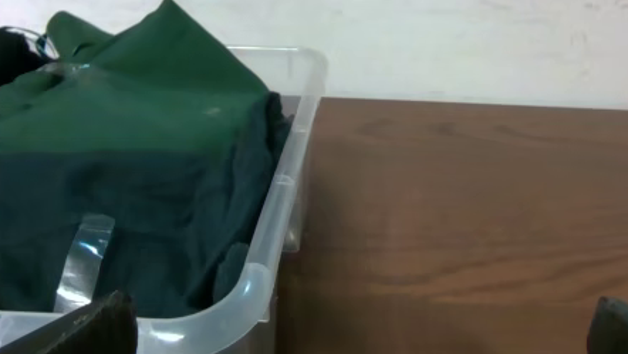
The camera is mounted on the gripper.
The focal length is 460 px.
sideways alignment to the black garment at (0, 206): Left: 158 mm
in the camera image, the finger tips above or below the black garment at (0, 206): Below
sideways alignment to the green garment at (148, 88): Left: 137 mm
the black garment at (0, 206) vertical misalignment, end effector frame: Down: 29 mm
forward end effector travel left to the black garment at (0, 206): 101 mm
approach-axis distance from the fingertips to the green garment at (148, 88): 213 mm
